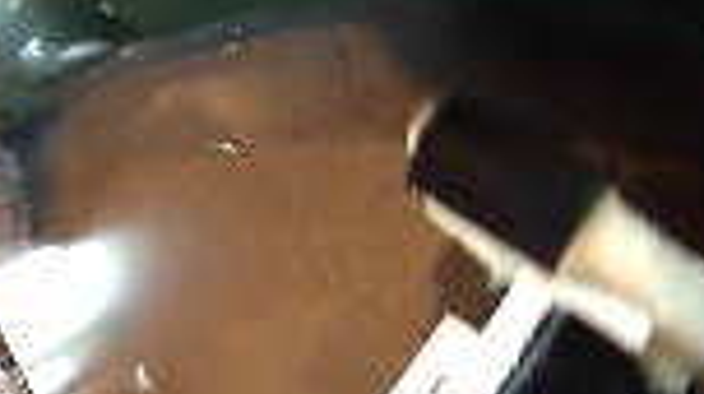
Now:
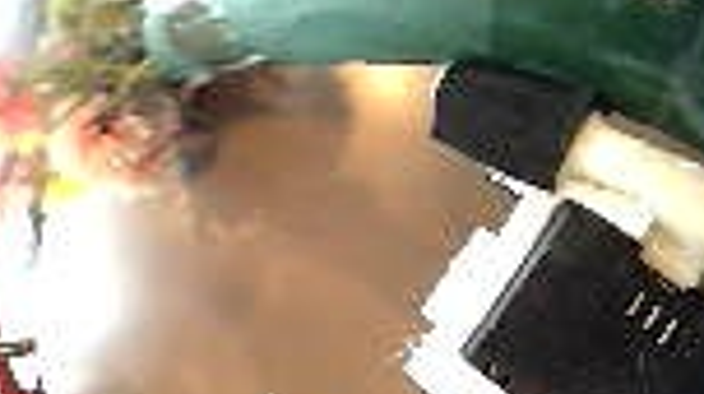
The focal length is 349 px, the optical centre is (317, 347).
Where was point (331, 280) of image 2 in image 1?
[120, 162]
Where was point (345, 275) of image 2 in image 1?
[129, 145]
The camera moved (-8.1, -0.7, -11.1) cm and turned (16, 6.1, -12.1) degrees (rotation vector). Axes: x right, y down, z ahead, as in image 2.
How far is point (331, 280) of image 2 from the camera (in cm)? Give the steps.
Same point in image 1: (120, 162)
Lens distortion: too large to triangulate
Estimated depth ≈ 23.0 cm
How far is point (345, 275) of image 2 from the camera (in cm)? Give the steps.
Same point in image 1: (129, 145)
Lens distortion: too large to triangulate
Estimated depth ≈ 22.4 cm
